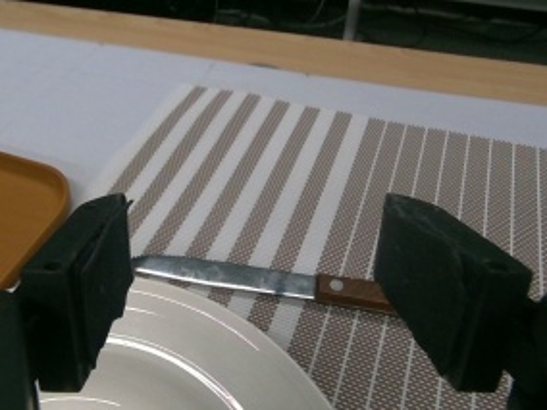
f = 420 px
<question>checking depth order, the spot at pixel x=311, y=102 or the spot at pixel x=390, y=297 nearer the camera?
a. the spot at pixel x=390, y=297 b. the spot at pixel x=311, y=102</question>
<answer>a</answer>
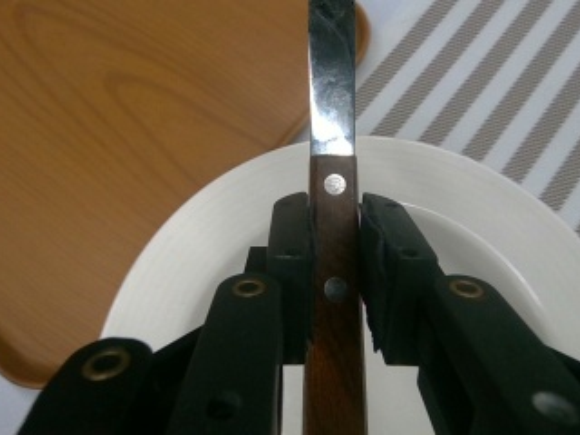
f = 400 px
<question>checking depth order, the spot at pixel x=341, y=285 or the spot at pixel x=506, y=193 nearer the camera?
a. the spot at pixel x=341, y=285 b. the spot at pixel x=506, y=193</question>
<answer>a</answer>
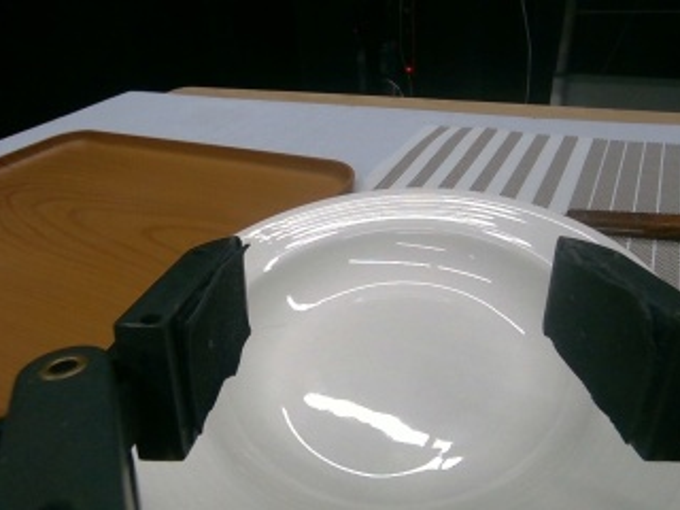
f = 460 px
<question>checking depth order, the spot at pixel x=409, y=103 or the plate at x=400, y=319 nearer the camera?
a. the plate at x=400, y=319 b. the spot at pixel x=409, y=103</question>
<answer>a</answer>
